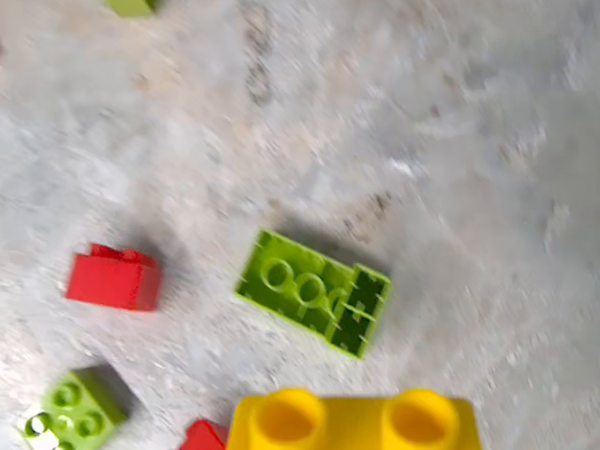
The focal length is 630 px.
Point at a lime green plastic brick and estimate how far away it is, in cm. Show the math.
Position in the image: (327, 296)
Edges: (246, 263), (378, 320)
Apparent size = sqrt((378 - 246)**2 + (320 - 263)**2) = 144 px
Actual size ~ 6.8 cm
Distance from the camera = focal length * actual size / apparent size = 630 * 6.8 / 144 = 29.8 cm
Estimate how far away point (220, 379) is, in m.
0.298
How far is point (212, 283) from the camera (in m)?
0.307
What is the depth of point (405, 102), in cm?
32.6
